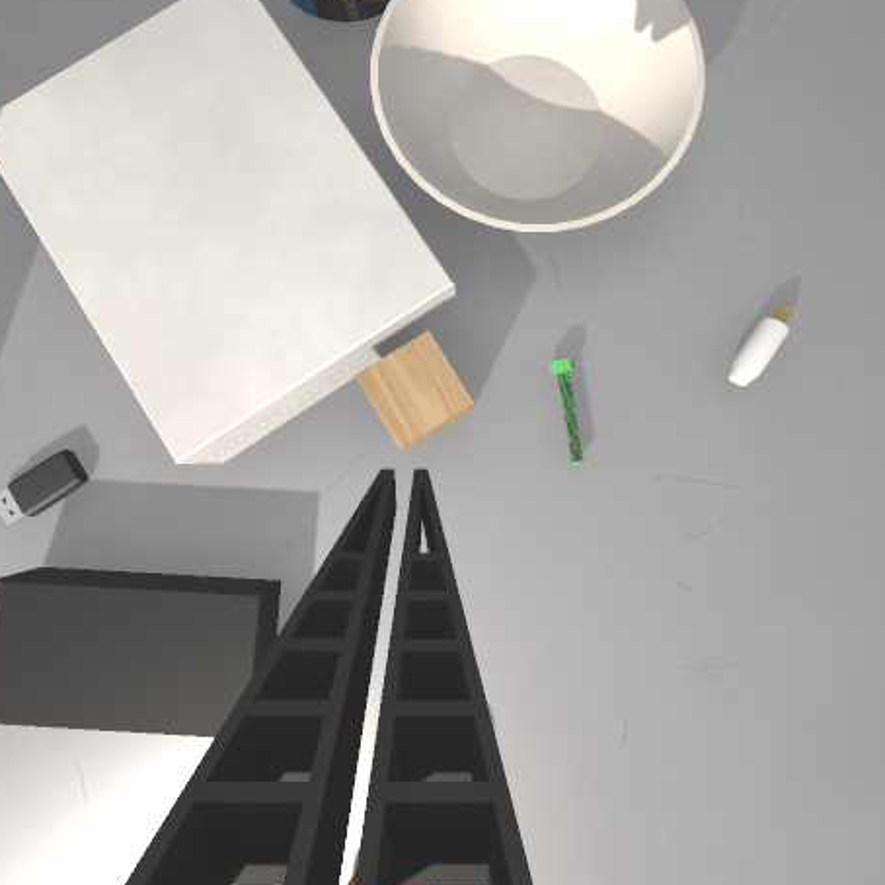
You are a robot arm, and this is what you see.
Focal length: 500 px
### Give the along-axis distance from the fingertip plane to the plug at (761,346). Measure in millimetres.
109 mm

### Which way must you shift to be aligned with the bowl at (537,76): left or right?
Right

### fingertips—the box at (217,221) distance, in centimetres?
14.4 cm

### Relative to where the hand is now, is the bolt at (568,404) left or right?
Right

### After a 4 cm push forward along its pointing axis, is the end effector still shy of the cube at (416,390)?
Yes

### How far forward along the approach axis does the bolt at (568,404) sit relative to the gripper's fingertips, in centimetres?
10.2 cm

